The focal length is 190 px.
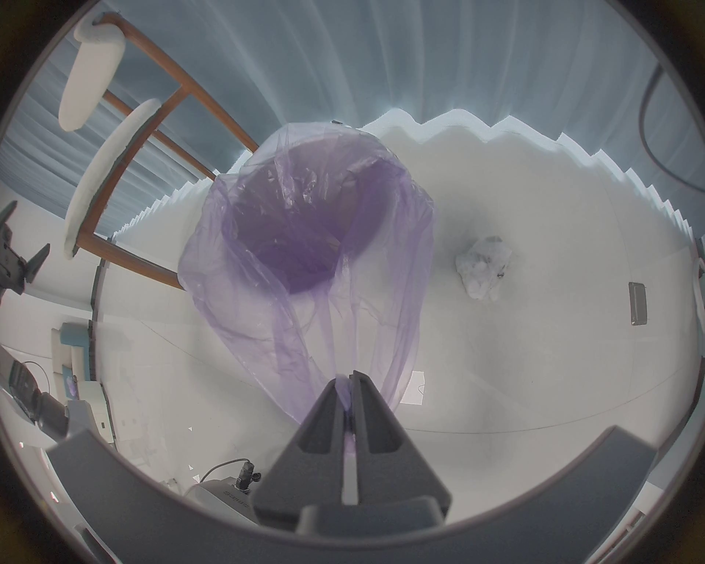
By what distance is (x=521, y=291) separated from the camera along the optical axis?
0.309 metres

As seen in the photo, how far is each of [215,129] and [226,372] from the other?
818mm

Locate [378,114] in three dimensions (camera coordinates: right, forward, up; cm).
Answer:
(8.1, 46.5, 51.7)

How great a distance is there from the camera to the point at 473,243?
0.360 m

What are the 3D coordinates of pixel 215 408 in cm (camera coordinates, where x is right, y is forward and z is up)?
(-41.2, 43.1, -38.3)

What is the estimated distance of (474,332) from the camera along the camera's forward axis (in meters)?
0.321

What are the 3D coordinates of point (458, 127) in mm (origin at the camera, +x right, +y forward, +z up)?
(337, 445, 486)

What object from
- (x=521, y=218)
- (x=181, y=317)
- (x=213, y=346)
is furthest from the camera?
(x=181, y=317)

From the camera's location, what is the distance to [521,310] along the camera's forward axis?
0.989ft

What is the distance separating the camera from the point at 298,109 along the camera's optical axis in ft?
1.441

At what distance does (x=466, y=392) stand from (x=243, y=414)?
1.772 feet

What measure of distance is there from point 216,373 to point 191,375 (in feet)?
0.514

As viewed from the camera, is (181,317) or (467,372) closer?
(467,372)

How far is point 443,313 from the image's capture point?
34.6cm

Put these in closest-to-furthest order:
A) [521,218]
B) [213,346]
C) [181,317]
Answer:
1. [521,218]
2. [213,346]
3. [181,317]

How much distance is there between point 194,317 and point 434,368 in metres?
0.741

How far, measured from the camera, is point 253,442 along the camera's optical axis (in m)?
0.375

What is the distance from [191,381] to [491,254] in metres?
0.899

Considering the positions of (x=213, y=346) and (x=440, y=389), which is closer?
(x=440, y=389)

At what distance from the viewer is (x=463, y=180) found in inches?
15.73

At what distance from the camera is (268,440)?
1.207 ft

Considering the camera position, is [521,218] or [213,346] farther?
[213,346]
